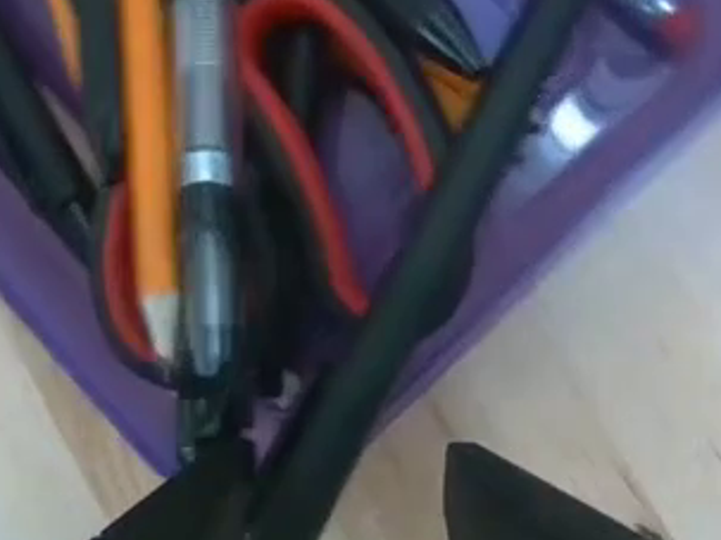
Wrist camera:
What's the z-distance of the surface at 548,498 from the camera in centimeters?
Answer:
Maybe 8.6 centimetres.
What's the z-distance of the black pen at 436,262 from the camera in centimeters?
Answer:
Maybe 11.8 centimetres.
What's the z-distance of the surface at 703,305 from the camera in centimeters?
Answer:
Maybe 15.7 centimetres.
